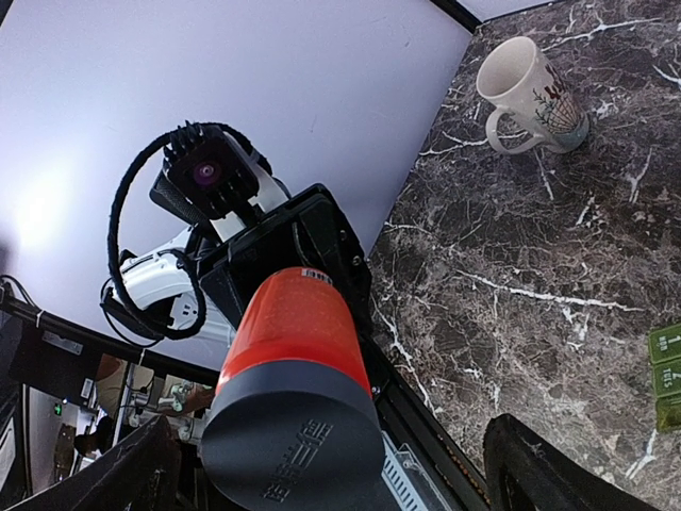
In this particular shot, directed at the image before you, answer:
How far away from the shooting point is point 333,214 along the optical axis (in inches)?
8.23

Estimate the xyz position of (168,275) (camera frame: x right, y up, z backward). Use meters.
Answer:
(-0.179, -0.021, -0.377)

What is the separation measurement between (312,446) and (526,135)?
20.82 inches

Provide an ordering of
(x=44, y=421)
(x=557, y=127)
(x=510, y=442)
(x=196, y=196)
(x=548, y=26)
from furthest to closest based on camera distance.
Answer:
(x=44, y=421)
(x=548, y=26)
(x=557, y=127)
(x=196, y=196)
(x=510, y=442)

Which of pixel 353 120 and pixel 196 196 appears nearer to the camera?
pixel 196 196

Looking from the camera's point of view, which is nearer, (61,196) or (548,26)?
(548,26)

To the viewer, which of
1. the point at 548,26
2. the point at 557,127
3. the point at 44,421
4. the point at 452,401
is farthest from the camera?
the point at 44,421

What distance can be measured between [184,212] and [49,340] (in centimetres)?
76.8

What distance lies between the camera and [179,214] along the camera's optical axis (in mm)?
304

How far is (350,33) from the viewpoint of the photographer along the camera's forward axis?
25.92 inches

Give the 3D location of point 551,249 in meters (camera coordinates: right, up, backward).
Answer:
(0.260, 0.008, -0.375)

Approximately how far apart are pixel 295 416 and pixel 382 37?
0.79 meters

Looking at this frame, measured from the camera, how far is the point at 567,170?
382 mm

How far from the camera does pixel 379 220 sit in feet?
2.59

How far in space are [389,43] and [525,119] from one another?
453 millimetres

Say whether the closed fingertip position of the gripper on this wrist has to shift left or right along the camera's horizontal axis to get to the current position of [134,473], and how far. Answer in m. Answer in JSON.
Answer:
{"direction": "left", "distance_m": 0.048}

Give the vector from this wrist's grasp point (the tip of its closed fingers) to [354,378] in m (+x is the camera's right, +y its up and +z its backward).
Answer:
(0.007, 0.017, -0.008)

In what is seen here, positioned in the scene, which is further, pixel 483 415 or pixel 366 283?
pixel 483 415

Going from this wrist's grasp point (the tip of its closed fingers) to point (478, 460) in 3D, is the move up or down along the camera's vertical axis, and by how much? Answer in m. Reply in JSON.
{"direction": "down", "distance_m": 0.184}

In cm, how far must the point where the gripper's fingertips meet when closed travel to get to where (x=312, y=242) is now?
12.4

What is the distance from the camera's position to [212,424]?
0.274 feet

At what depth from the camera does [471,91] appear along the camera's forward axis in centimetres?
61.8

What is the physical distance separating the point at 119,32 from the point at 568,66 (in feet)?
2.57

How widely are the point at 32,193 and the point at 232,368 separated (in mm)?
754

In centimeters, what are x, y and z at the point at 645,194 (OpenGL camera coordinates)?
(32.8, 6.5, -27.8)

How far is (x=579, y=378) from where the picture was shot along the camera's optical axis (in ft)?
0.95

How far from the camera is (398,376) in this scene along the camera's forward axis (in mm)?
540
